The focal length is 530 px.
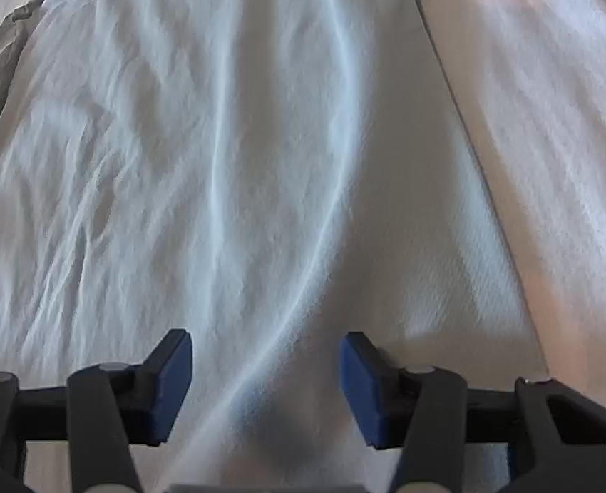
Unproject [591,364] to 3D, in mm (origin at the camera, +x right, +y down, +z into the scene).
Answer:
(84, 35, 137)

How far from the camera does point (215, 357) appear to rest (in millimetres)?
202

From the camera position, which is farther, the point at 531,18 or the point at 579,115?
the point at 531,18

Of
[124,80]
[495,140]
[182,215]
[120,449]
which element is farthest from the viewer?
[124,80]

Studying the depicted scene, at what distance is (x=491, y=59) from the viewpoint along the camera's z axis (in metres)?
0.194

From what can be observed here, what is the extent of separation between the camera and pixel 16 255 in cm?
30.6

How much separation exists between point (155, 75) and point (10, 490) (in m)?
0.287

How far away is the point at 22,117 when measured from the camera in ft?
1.265

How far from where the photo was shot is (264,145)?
232 millimetres

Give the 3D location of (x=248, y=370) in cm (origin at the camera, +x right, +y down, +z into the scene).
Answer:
(-1.9, 4.5, 18.9)

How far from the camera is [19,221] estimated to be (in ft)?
1.050

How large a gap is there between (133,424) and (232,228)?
13.5cm

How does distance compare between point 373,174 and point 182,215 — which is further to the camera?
point 182,215

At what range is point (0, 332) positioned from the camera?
0.284 meters

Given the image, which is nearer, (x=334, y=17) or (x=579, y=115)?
(x=579, y=115)

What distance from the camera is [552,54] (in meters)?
0.180

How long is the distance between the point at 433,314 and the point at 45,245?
0.235 meters

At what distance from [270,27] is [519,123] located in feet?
0.488

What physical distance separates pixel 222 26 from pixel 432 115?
0.515ft

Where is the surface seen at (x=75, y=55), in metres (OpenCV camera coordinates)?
(-0.181, -0.151, 0.378)

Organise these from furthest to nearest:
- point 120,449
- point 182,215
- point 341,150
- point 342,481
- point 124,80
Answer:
point 124,80, point 182,215, point 341,150, point 342,481, point 120,449

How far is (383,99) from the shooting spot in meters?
0.197

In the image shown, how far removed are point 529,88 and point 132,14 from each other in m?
0.295
